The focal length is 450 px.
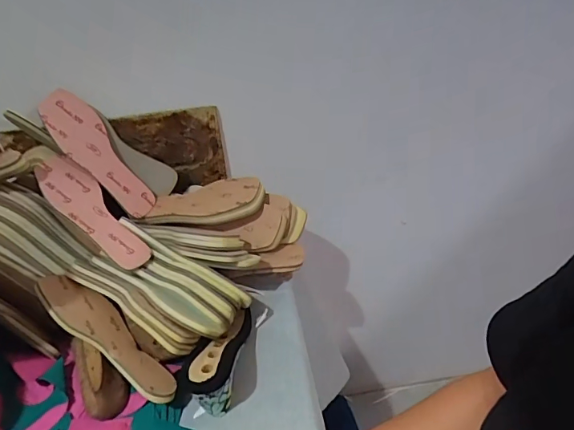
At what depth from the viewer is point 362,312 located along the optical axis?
3.849ft

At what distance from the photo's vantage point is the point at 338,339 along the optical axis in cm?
121.9

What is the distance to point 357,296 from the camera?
3.731 ft

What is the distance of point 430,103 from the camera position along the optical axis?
69.7cm

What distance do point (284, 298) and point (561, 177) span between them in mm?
698

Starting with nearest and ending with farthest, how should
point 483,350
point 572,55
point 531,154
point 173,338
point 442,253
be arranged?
point 173,338
point 572,55
point 531,154
point 442,253
point 483,350

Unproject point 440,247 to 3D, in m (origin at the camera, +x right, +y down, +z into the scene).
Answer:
(0.368, 0.078, 1.067)

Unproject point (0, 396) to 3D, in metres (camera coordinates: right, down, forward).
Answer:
(-0.398, 0.252, 0.617)

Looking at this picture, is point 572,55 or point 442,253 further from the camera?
point 442,253

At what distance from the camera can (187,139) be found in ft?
2.528

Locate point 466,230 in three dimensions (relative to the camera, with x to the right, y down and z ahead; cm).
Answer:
(42.1, 3.7, 104.6)

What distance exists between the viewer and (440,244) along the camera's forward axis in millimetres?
1059

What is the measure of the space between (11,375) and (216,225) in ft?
1.164

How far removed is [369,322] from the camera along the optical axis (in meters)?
1.194

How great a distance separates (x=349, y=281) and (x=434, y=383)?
59.0 cm

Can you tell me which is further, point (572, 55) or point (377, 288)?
point (377, 288)

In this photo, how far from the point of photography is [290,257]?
74.3 centimetres

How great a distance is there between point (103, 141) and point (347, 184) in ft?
1.450

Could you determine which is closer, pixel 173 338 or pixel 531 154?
pixel 173 338

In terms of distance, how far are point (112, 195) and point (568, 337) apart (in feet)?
2.168

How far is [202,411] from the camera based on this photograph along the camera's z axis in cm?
59.3

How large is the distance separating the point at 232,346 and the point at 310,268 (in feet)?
1.535

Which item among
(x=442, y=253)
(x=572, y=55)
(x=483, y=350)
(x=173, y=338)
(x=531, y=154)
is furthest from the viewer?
(x=483, y=350)
